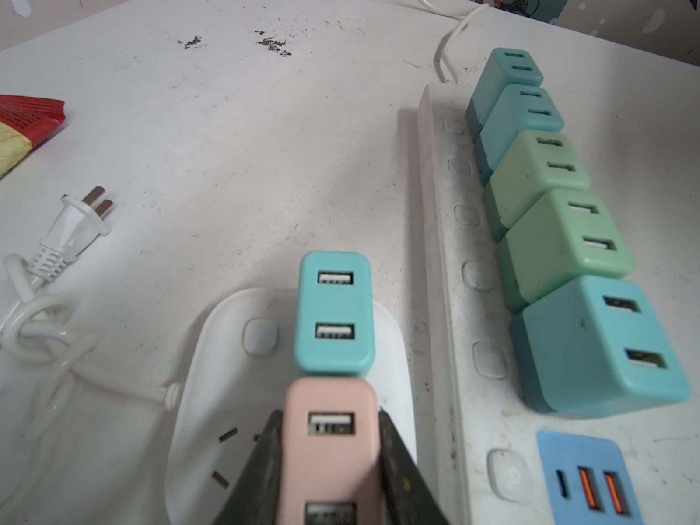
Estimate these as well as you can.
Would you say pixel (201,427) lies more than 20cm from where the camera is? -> Nope.
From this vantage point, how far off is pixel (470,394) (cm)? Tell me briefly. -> The z-distance from the camera to pixel (470,394) is 13.5cm.
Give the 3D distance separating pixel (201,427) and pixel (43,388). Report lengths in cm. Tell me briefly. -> The estimated distance from pixel (43,388) to pixel (201,427) is 10.0cm.
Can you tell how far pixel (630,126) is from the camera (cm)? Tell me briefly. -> In camera coordinates, pixel (630,126) has a depth of 31.4cm.
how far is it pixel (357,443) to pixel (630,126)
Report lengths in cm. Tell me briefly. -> The direct distance between pixel (357,443) and pixel (630,126) works out to 40.4cm.
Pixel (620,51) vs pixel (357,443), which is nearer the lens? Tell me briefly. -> Weighing pixel (620,51) against pixel (357,443) for camera distance, the nearer is pixel (357,443).
